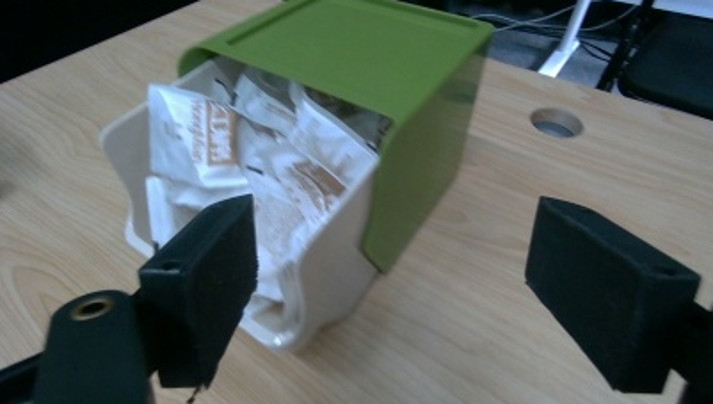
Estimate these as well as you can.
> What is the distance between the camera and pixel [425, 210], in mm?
287 mm.
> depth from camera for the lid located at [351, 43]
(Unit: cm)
23.4 cm.
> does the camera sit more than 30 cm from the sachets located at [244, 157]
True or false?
False.
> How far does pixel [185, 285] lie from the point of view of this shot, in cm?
6.4 cm.
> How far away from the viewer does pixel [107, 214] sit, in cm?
30.8 cm.
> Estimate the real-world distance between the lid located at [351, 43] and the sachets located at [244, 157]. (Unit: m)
0.094 m.
